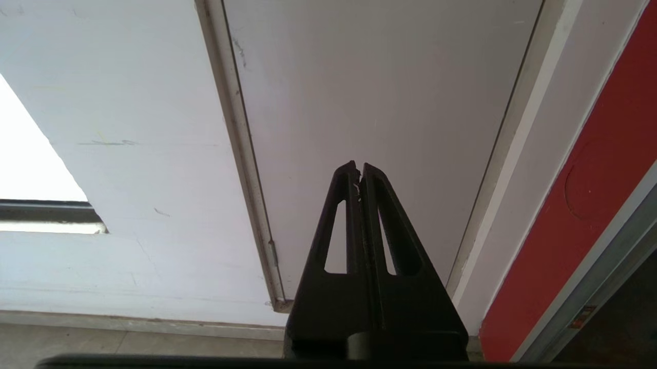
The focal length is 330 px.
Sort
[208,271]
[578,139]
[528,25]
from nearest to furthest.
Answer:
[528,25] < [578,139] < [208,271]

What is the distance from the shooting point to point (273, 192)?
2.612 feet

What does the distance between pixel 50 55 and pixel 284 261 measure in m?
0.691

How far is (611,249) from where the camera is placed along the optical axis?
52.9cm

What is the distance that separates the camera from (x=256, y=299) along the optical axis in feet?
3.481

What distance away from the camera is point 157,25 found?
0.544m

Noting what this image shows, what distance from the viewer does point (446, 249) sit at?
0.882 meters

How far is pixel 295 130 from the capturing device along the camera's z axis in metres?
0.682

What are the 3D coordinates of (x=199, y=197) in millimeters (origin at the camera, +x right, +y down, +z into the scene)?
(-309, 24, 785)

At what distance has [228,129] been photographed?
66.4cm

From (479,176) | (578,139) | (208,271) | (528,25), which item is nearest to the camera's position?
(528,25)

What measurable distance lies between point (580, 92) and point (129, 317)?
1474 millimetres

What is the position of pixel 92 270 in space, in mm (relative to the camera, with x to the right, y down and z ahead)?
(-744, 263, 1034)

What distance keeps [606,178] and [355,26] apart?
1.550ft

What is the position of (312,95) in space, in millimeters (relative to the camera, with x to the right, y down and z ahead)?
(-33, -174, 629)

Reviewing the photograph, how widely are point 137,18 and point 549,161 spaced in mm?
778

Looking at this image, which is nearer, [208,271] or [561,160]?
[561,160]

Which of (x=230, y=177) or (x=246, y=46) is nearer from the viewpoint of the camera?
(x=246, y=46)

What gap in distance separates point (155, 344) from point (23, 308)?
525mm

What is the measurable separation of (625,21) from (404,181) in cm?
43.4

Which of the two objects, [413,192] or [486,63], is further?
[413,192]

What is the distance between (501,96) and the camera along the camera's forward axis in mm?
604

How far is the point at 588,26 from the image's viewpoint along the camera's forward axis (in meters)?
0.493
